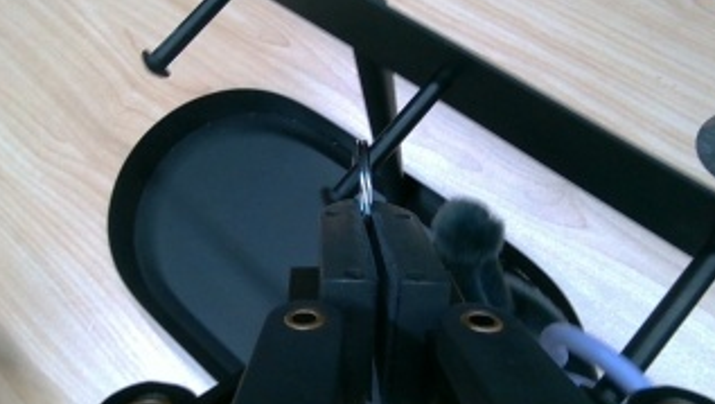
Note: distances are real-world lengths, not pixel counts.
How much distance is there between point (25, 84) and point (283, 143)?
22.2 cm

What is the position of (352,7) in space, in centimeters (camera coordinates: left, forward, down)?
(0.1, 12.1, -4.7)

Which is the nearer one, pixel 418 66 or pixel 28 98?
pixel 418 66

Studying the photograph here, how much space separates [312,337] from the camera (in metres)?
0.066

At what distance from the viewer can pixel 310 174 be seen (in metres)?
0.311

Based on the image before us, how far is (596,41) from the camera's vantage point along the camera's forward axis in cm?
32.7

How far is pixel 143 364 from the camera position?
287 mm

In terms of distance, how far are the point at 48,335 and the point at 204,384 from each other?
0.375 feet

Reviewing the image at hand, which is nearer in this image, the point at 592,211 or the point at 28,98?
the point at 592,211

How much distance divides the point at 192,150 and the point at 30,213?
128mm

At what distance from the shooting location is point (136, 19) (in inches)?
14.79

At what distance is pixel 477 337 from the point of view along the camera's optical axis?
0.069m

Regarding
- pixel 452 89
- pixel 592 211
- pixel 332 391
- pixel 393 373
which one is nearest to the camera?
pixel 332 391

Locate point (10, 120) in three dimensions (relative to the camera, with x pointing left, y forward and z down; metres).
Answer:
(0.267, 0.360, -0.063)

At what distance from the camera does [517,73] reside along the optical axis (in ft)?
1.069

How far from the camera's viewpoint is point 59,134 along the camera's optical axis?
35.0 cm

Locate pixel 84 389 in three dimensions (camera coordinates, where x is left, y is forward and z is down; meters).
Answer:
(0.169, 0.286, 0.116)

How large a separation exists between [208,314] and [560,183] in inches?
8.85

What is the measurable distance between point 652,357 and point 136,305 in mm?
289

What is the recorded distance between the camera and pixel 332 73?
1.116 ft

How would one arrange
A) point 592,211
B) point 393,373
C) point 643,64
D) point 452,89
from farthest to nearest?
point 643,64 → point 592,211 → point 452,89 → point 393,373

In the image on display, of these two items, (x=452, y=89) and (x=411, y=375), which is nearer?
(x=411, y=375)

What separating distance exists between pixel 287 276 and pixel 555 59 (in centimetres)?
21.8
